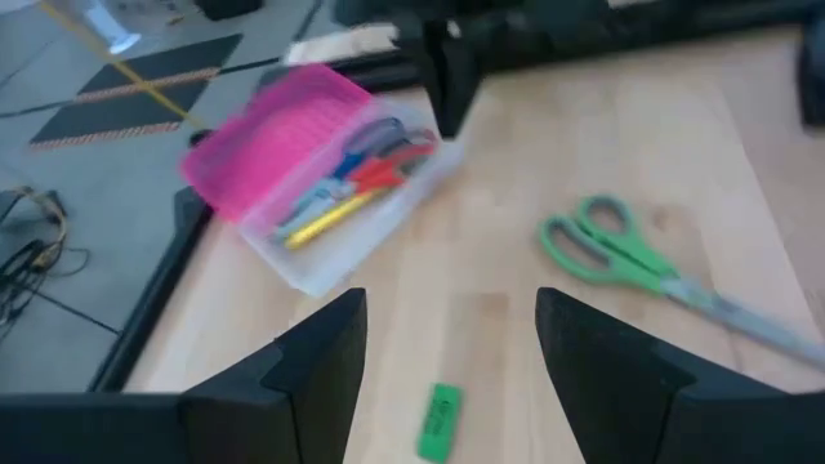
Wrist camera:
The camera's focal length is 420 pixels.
For the thin green eraser at pixel [445, 401], give the up-or-down offset from the gripper's boresight in the wrist image.
1. down by 0.15 m
2. up by 0.15 m
Answer: 1
How far in the gripper's pointing direction does the yellow pencil at pixel [359, 200] lie beyond the fingertips?
1. 0.55 m
2. 0.31 m
3. 0.98 m
Answer: 2
Is the gripper currently to the right of the yellow pencil at pixel [359, 200], so that it must move left?
1. Yes
2. No
Answer: 1
Give the depth of the thin green eraser at pixel [445, 401] relative to the camera.
1. 0.15 m
2. 0.29 m
3. 0.08 m
4. 0.53 m
Answer: 2
